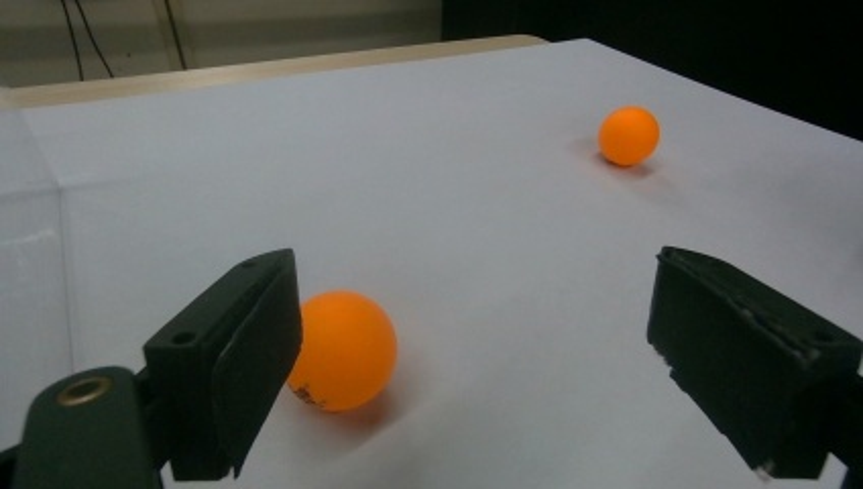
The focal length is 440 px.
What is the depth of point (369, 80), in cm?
39.0
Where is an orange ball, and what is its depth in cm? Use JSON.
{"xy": [340, 375], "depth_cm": 13.8}
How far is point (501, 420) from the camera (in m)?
0.16
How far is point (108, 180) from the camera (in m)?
0.25
